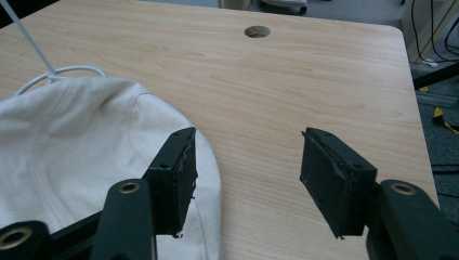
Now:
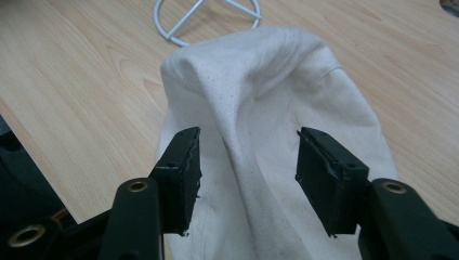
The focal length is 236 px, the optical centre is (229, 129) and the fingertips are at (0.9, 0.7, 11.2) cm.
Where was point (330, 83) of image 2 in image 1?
[141, 106]
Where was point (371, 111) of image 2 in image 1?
[184, 118]
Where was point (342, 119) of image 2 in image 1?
[164, 130]
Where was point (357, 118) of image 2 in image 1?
[171, 124]
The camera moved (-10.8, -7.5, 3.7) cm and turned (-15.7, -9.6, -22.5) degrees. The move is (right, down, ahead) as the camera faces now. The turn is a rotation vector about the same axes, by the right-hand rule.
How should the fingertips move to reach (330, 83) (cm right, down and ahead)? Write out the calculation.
In image 1: (141, 106)
Lens distortion: small
With the camera's turn undone = (141, 106) rotated by (15.7, 9.6, 22.5) degrees = (206, 15)
Shift in x = 206 - 330 = -124 px
Pixels from centre = 206 - 229 = -23 px
Depth = (focal length * move right - pixels from centre * move ahead) / shift = (236 * (-10.8) - (-23) * 3.7) / (-124) = (-2548.8 - (-85.1)) / (-124) = -2463.7 / (-124) = 19.9 cm
Right of the camera = (x - centre x) * depth / focal length = (330 - 229) * 19.9 / 236 = 8.5 cm
Down from the camera = (y - centre y) * depth / focal length = (83 - 129) * 19.9 / 236 = -3.9 cm
Offset = (right, down, depth) - fingertips = (8.5, -3.9, 19.9) - (0.9, 0.7, 11.2) = (7.6, -4.6, 8.7) cm
Would the fingertips close on that exact spot? no
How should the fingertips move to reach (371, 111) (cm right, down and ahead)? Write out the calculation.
In image 1: (184, 118)
Lens distortion: small
With the camera's turn undone = (184, 118) rotated by (15.7, 9.6, 22.5) degrees = (243, 43)
Shift in x = 243 - 371 = -128 px
Pixels from centre = 243 - 229 = 14 px
Depth = (focal length * move right - pixels from centre * move ahead) / shift = (236 * (-10.8) - 14 * 3.7) / (-128) = (-2548.8 - 51.8) / (-128) = -2600.6 / (-128) = 20.3 cm
Right of the camera ~ 12.4 cm
Down from the camera ~ -1.6 cm
Offset = (right, down, depth) - fingertips = (12.4, -1.6, 20.3) - (0.9, 0.7, 11.2) = (11.5, -2.3, 9.1) cm
Would the fingertips close on that exact spot? no
